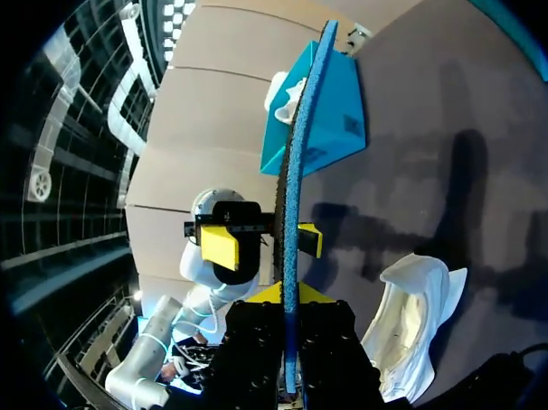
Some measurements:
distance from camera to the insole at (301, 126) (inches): 3
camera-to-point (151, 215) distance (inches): 55
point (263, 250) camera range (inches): 69
